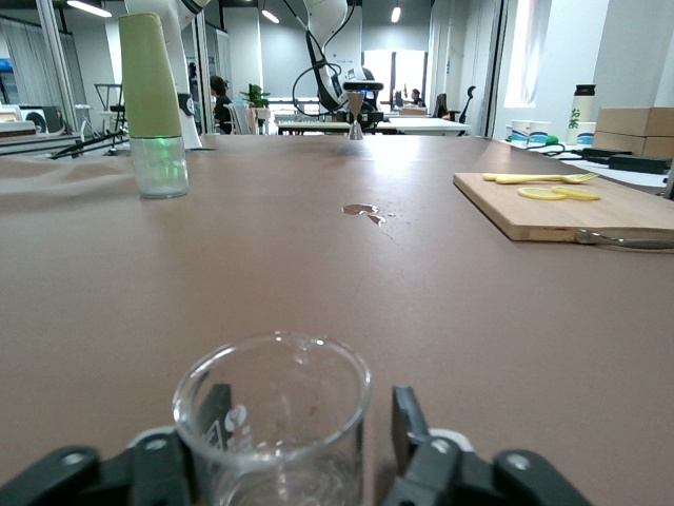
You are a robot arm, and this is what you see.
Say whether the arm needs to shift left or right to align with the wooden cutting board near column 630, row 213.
right
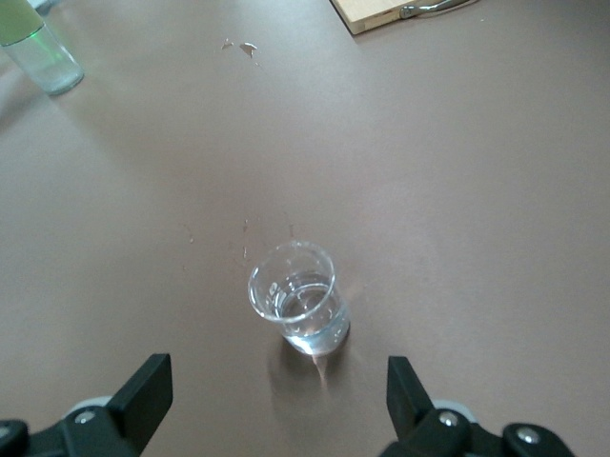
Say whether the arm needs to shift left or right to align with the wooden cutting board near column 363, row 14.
right
